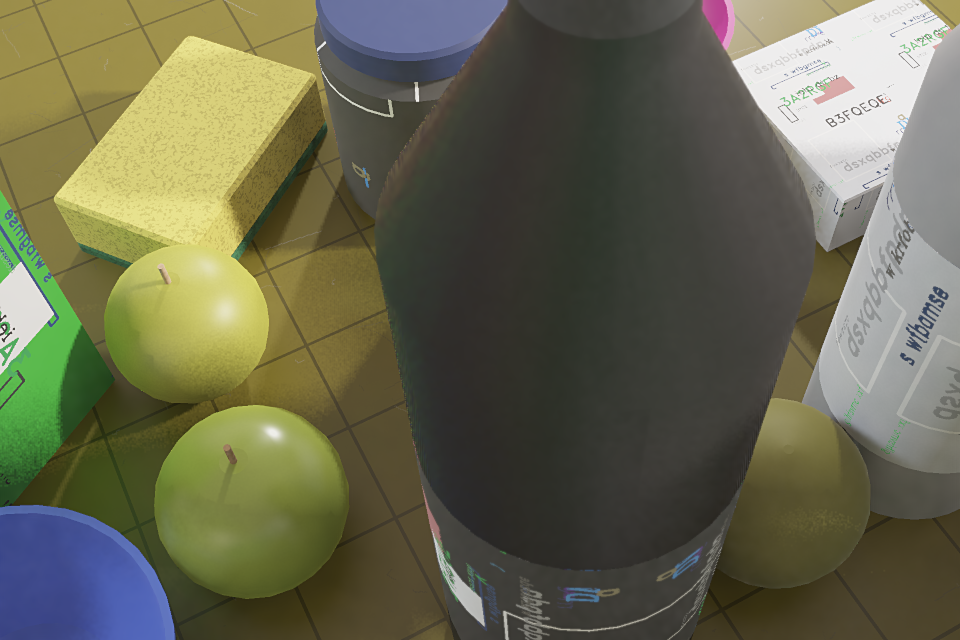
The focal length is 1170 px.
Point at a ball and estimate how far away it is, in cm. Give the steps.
Location: (797, 501)
Edge pixels: (777, 587), (832, 420)
Size in pixels = sqrt((832 - 777)**2 + (587 - 420)**2) = 176 px
Actual size ~ 6.0 cm
Depth = focal length * actual size / size in pixels = 1170 * 6.0 / 176 = 39.9 cm
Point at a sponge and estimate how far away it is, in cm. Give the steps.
Location: (195, 156)
Edge pixels: (117, 263), (281, 64)
Size in pixels = sqrt((281 - 117)**2 + (263 - 64)**2) = 258 px
Actual size ~ 11.7 cm
Depth = focal length * actual size / size in pixels = 1170 * 11.7 / 258 = 53.1 cm
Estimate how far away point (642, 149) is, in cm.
18.7
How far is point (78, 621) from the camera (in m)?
0.429
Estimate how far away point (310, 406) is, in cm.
48.1
